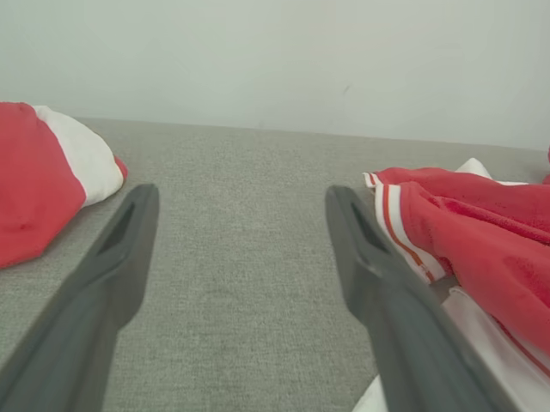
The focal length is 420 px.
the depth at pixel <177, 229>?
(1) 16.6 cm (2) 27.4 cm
(2) 27.4 cm
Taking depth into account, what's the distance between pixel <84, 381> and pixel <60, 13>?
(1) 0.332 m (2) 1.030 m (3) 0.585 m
(3) 0.585 m
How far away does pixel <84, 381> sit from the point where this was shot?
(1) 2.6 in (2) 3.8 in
(1) 2.6 in
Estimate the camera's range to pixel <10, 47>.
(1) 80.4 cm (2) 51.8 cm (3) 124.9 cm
(2) 51.8 cm
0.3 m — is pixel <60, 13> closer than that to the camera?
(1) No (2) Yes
(1) No
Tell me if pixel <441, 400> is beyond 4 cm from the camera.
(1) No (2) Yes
(2) Yes
